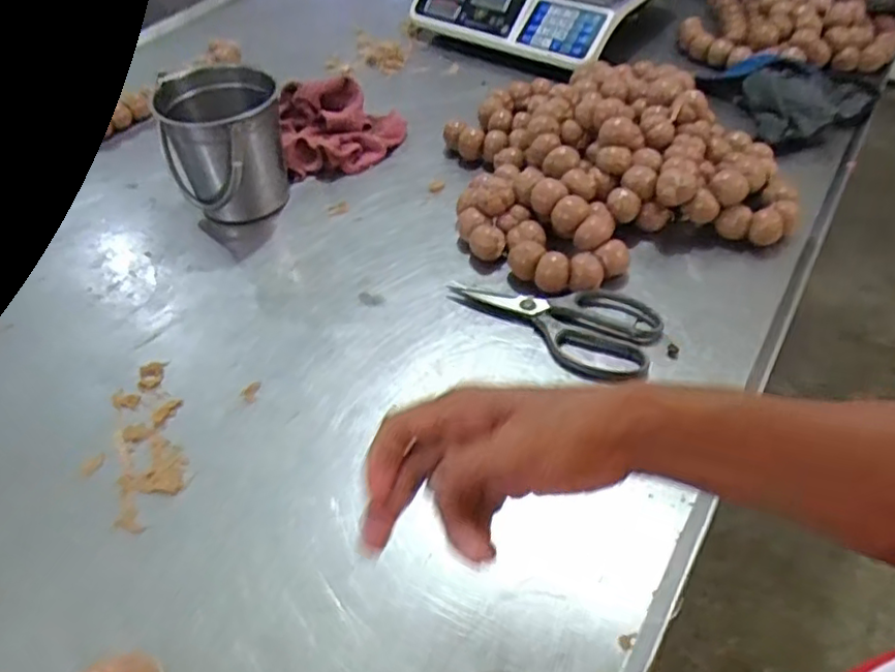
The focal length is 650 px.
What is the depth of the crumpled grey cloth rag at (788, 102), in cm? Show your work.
Endpoints: (695, 78), (858, 124)
True size ~ 23.3 cm
Size in pixels = sqrt((858 - 695)**2 + (124 - 78)**2) = 169 px
Depth = focal length * true size / size in pixels = 650 * 23.3 / 169 = 89.6 cm
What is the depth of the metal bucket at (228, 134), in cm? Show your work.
Endpoints: (219, 65), (219, 223)
True size ~ 17.4 cm
Size in pixels = 223 - 65 = 158 px
Depth = focal length * true size / size in pixels = 650 * 17.4 / 158 = 71.6 cm
